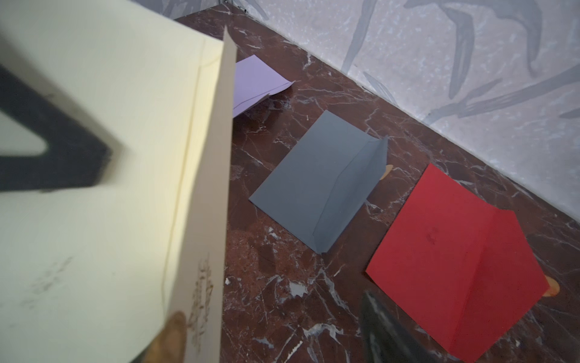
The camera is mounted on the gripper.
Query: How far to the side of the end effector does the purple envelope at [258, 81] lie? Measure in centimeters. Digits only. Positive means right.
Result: -5.1
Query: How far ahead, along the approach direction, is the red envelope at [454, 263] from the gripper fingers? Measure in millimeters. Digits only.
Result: 133
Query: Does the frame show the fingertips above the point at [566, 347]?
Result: yes
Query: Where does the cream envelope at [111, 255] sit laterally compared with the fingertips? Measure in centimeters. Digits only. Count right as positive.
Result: -6.6
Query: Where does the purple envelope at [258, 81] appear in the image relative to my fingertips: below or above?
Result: above
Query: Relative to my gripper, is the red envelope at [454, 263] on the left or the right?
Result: right
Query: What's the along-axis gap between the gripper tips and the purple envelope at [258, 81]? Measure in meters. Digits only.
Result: 0.371
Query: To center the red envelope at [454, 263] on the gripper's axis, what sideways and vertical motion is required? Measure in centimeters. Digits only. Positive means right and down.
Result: [22.1, 11.8]
